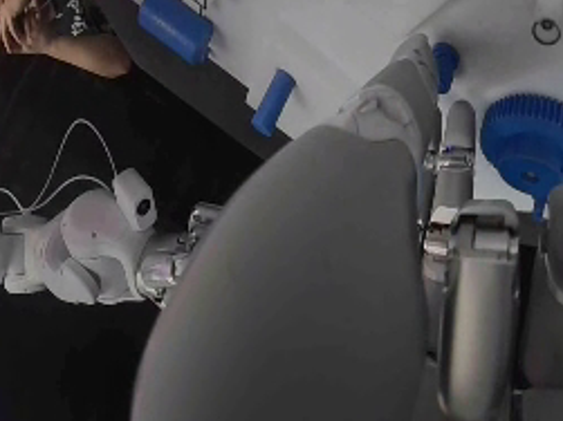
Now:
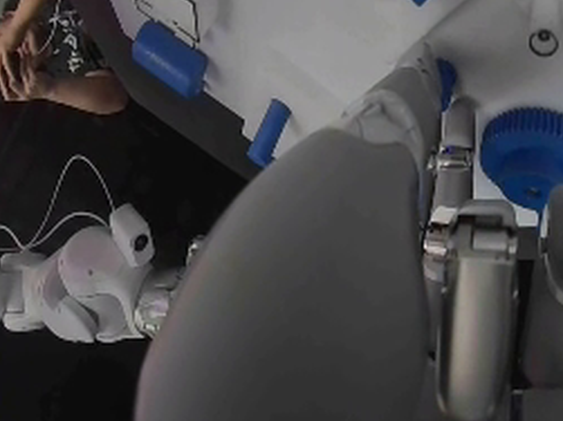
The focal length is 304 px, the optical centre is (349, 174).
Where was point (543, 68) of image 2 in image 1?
[545, 56]
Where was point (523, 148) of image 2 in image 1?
[523, 133]
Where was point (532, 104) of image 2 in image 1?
[533, 90]
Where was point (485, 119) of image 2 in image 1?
[486, 105]
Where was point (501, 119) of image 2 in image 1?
[502, 103]
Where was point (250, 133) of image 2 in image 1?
[254, 102]
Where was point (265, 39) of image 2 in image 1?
[273, 9]
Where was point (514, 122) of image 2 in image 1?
[515, 107]
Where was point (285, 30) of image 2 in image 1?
[294, 1]
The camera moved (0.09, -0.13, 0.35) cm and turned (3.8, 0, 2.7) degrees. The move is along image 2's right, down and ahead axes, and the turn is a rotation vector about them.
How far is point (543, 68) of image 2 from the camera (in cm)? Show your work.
Same point in image 1: (545, 56)
Lens distortion: too large to triangulate
Depth by eye ≈ 10.9 cm
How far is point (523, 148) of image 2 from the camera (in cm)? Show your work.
Same point in image 1: (523, 133)
Lens distortion: too large to triangulate
Depth by eye ≈ 13.7 cm
